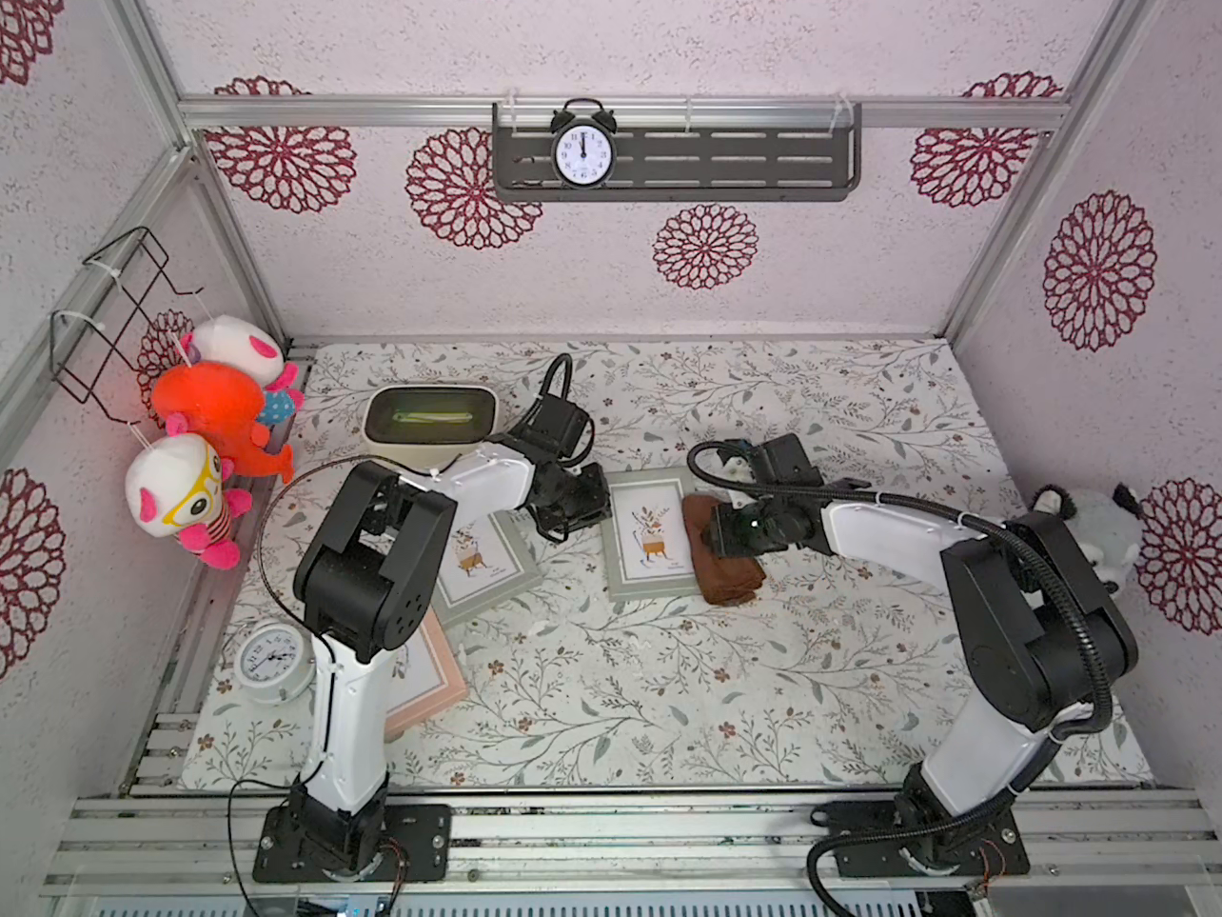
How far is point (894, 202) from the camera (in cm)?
108.1
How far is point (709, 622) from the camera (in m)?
0.920
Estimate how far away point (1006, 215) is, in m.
1.077
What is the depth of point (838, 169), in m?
0.956
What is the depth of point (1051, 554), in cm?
50.8
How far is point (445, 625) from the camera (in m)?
0.896
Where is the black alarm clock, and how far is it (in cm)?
(582, 149), 91.3 cm
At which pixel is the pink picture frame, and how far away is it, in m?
(426, 679), 0.862 m
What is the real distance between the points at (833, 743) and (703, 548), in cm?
26.9
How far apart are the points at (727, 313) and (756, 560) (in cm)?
48.2
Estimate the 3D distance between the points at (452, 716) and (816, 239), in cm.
87.7
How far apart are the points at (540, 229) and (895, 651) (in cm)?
77.9
